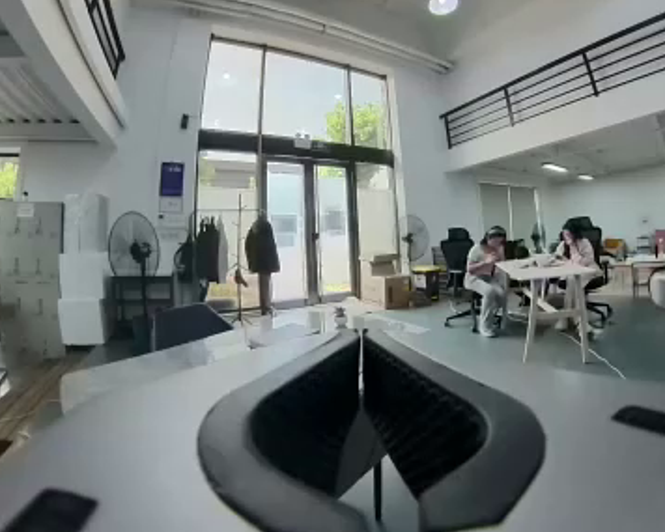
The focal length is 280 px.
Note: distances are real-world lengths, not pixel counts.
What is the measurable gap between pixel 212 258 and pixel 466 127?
519.8 cm

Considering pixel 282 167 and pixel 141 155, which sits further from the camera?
pixel 282 167

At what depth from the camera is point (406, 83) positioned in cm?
493.8

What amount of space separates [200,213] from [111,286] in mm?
1516

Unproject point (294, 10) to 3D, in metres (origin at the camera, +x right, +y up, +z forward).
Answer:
(-0.729, 4.099, 3.388)

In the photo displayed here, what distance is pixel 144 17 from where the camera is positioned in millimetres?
2864

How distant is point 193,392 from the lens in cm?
78.6

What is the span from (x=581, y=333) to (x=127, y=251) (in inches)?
167.87

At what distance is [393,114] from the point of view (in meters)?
4.957

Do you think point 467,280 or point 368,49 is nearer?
point 467,280

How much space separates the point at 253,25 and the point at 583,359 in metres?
6.136

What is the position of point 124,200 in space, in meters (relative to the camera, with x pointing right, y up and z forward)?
(-2.734, 0.715, 3.211)

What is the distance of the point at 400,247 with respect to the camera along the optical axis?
16.884ft

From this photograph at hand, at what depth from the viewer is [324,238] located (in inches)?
187.17

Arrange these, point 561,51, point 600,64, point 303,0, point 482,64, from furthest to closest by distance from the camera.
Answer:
point 482,64 > point 303,0 > point 561,51 > point 600,64

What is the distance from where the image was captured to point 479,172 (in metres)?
5.856

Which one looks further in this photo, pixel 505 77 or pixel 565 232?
pixel 505 77

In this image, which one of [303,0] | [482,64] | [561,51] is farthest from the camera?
[482,64]

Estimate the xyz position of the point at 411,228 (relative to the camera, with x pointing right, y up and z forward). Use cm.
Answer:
(144.9, 65.3, 501.3)

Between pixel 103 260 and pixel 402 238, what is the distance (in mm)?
4558

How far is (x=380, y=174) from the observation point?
514.7cm

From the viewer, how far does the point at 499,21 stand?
3.532 meters

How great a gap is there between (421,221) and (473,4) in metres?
4.718
